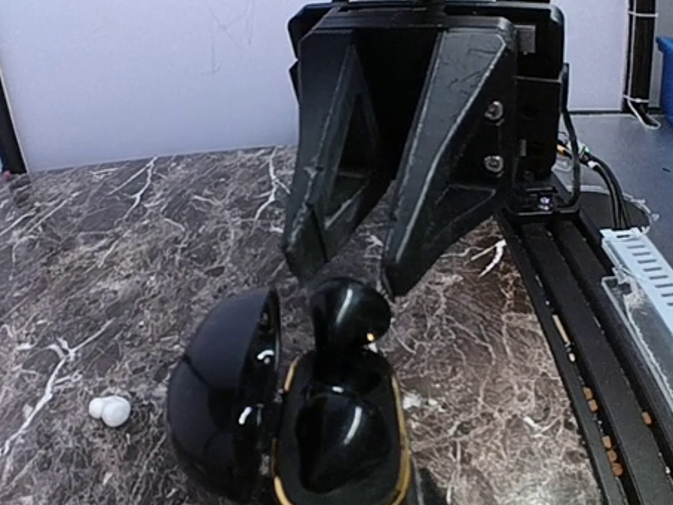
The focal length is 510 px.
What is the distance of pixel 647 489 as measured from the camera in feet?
0.671

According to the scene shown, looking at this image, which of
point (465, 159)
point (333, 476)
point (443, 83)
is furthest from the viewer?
point (465, 159)

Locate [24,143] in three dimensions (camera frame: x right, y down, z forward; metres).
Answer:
(-0.541, -0.183, 0.756)

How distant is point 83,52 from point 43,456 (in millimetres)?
632

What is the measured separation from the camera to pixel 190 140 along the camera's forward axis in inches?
29.08

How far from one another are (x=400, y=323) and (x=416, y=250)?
21.8 cm

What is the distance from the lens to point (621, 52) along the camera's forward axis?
0.627 meters

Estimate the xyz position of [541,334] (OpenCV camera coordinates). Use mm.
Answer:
(133, 55, 311)

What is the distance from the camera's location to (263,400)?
86 mm

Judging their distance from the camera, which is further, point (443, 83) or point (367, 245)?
point (367, 245)

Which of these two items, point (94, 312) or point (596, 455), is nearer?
point (596, 455)

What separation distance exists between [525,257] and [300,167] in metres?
0.297

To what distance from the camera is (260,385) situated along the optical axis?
0.087m

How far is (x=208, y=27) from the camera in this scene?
64.8 centimetres

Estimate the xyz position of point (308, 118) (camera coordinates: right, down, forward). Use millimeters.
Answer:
(-8, -40, 148)

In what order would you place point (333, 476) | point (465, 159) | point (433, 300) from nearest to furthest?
1. point (333, 476)
2. point (465, 159)
3. point (433, 300)

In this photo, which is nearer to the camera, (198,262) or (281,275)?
(281,275)

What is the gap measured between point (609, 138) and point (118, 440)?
0.621 meters

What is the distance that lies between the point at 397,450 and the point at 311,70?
4.67 inches

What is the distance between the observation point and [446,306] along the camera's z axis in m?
0.348

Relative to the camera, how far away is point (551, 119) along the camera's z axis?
173mm

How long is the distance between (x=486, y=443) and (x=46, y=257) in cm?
43.5

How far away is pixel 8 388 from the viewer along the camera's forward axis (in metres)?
0.302
